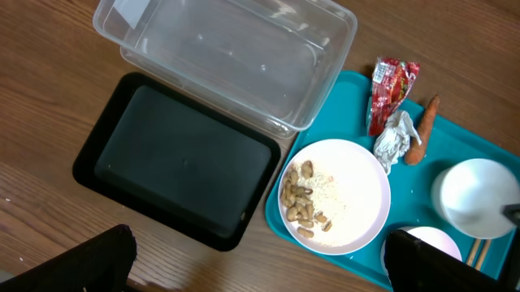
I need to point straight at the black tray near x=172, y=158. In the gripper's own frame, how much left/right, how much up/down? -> left: 0.143 m; down: 0.133 m
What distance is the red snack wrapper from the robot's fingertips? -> about 0.427 m
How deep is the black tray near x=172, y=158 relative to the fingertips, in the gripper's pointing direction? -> about 0.305 m
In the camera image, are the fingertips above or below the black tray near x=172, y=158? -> below
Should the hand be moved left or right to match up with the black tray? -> left
